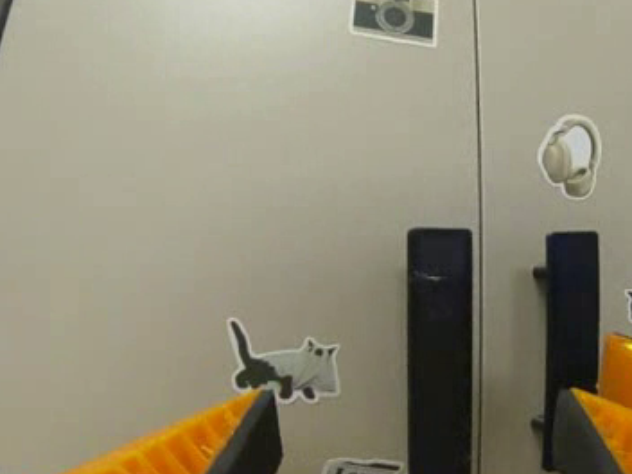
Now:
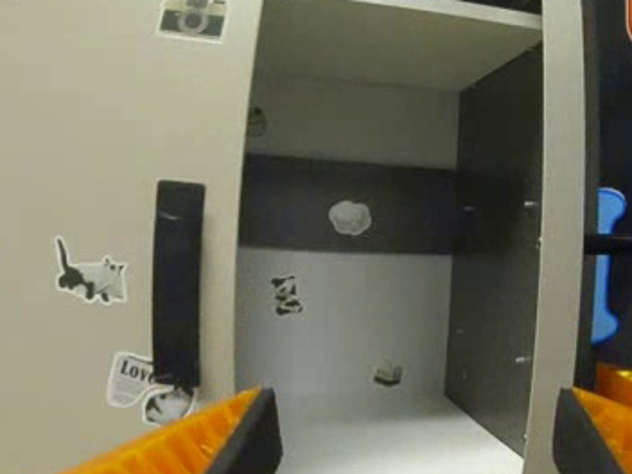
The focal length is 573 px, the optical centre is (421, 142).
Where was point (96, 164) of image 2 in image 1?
[284, 207]
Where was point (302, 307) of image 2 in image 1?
hidden
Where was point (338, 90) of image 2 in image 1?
hidden
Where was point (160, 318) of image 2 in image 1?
[420, 410]
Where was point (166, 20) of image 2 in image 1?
[359, 14]
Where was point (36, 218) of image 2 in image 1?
[195, 289]
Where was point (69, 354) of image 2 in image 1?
hidden
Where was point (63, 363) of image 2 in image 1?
out of view
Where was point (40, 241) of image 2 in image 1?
[203, 322]
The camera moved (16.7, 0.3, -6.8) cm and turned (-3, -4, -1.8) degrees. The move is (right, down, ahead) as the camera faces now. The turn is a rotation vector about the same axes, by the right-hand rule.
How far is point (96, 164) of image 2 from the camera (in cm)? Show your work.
Match in image 1: (284, 207)
Lens distortion: too large to triangulate
Depth ≈ 33.3 cm
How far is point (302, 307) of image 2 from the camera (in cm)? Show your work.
Match in image 1: hidden, so can't triangulate
Depth ≈ 66.1 cm
